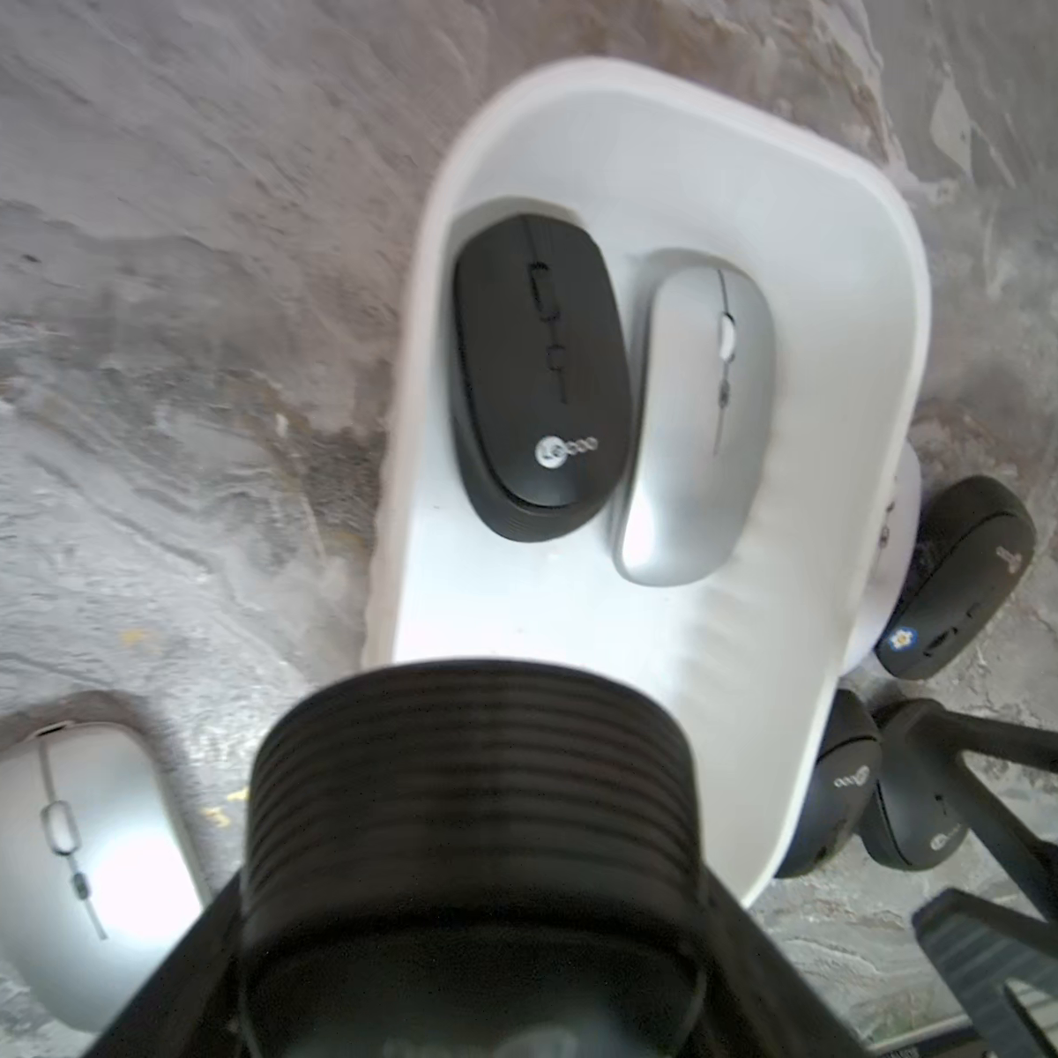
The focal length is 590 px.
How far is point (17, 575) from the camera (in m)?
0.177
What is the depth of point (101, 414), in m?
0.174
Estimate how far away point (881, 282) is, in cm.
17.6
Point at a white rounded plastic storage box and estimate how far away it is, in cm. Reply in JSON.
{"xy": [607, 145], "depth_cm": 15.7}
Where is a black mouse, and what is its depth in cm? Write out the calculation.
Location: (543, 398)
Endpoints: (452, 384), (628, 368)
Span in pixels = sqrt((628 - 452)**2 + (384 - 368)**2) = 177 px
True span ~ 5.8 cm
Distance = focal length * true span / span in pixels = 590 * 5.8 / 177 = 19.3 cm
